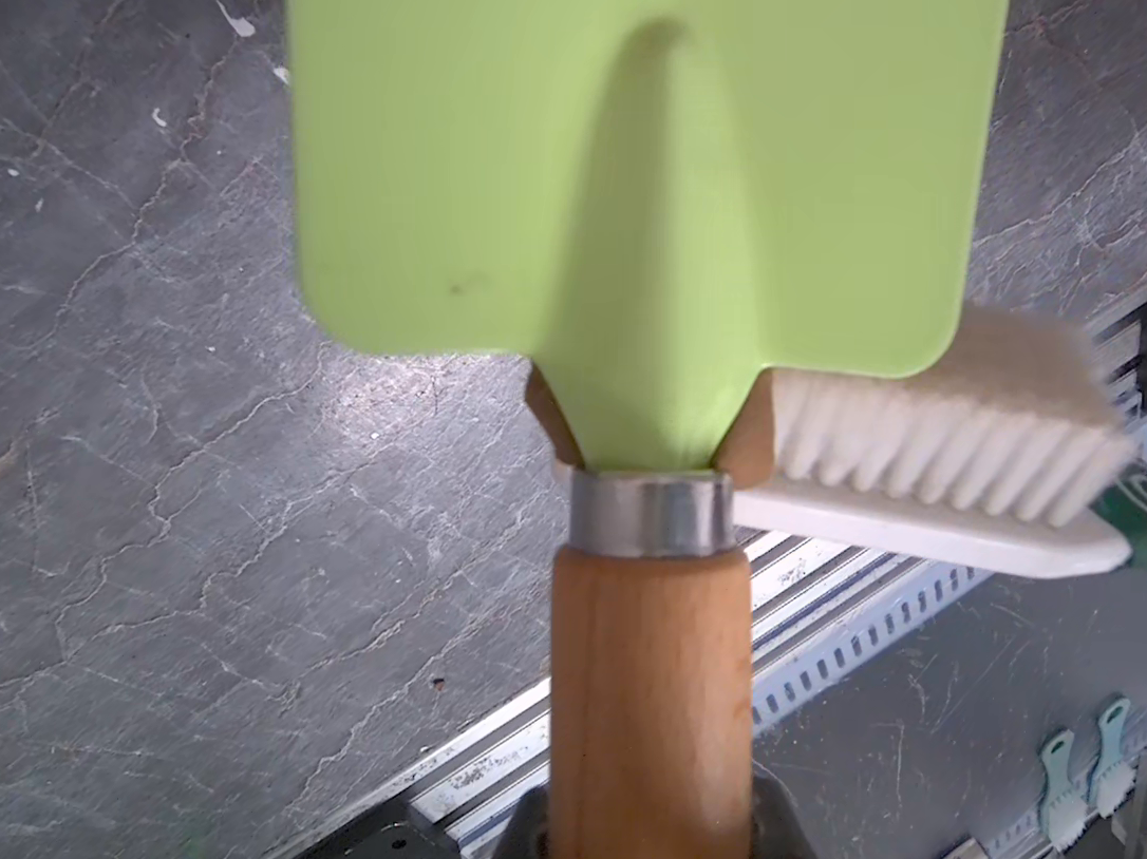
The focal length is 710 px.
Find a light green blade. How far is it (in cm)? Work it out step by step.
Position in the image: (647, 42)
Edges: (295, 147), (981, 147)
Size in the image = 981 - 295 = 686 px
Physical size ~ 7.0 cm
Distance from the camera = focal length * physical size / size in the image = 710 * 7.0 / 686 = 7.2 cm
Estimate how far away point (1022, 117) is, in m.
0.266
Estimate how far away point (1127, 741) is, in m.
0.619
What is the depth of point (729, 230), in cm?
7.4
